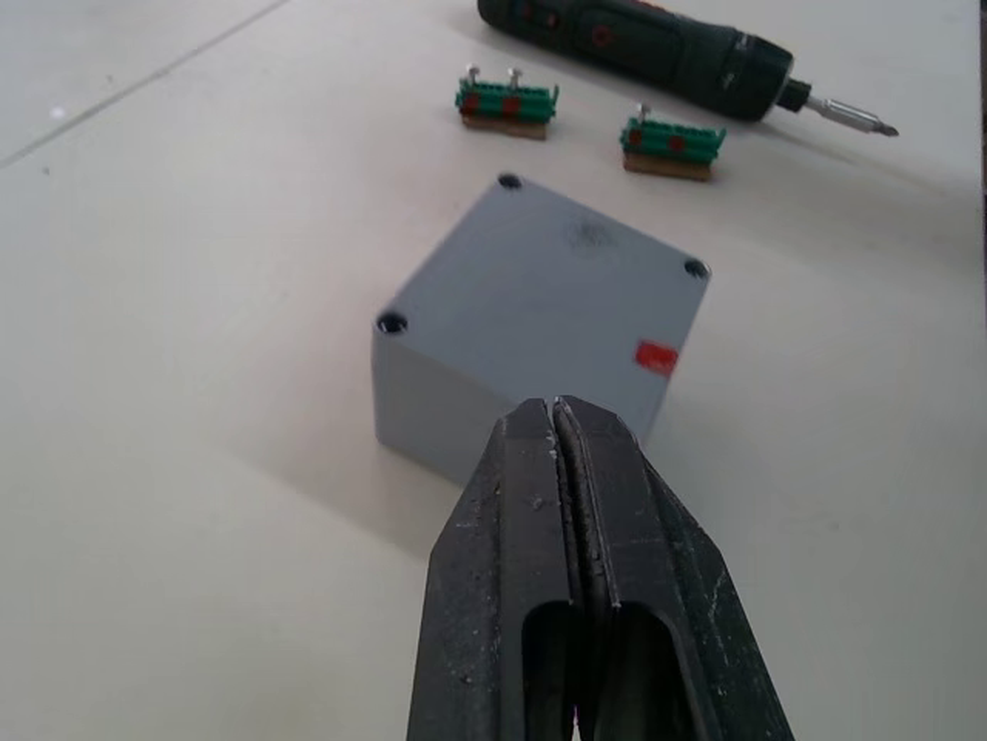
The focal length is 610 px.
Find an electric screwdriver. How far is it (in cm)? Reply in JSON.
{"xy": [648, 56], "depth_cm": 31.2}
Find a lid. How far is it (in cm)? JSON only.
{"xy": [577, 280], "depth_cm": 16.9}
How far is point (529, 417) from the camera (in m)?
0.08
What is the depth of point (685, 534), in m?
0.07
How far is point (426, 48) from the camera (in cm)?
32.7
